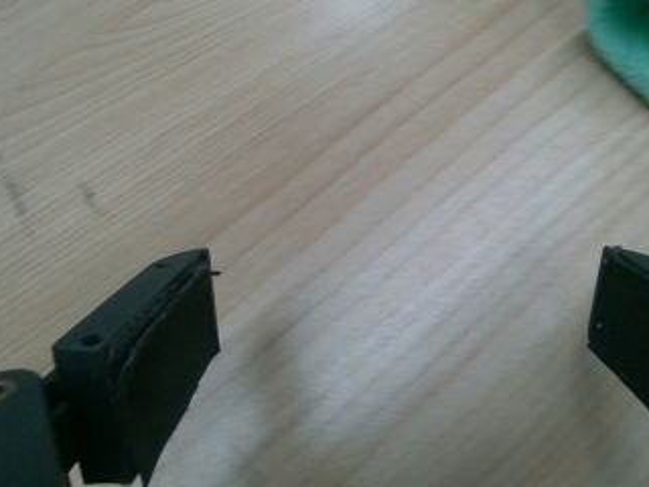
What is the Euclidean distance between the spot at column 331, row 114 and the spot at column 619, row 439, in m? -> about 0.117 m
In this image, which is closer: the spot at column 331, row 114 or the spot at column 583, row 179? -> the spot at column 583, row 179
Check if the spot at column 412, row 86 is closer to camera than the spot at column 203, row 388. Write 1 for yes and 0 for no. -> 0
